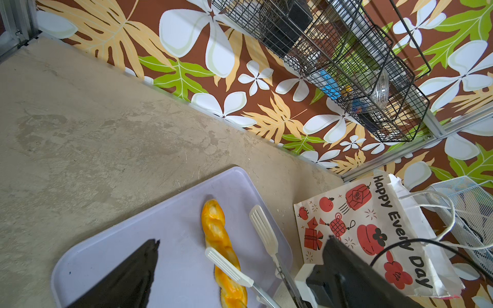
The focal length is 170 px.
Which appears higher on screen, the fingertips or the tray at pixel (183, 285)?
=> The fingertips are higher in the picture.
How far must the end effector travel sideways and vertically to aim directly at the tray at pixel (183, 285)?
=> That's 10.2 cm to the left and 22.7 cm down.
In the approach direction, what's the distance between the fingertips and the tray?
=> Something like 10.0 cm.
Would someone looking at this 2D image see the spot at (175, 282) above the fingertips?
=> No.
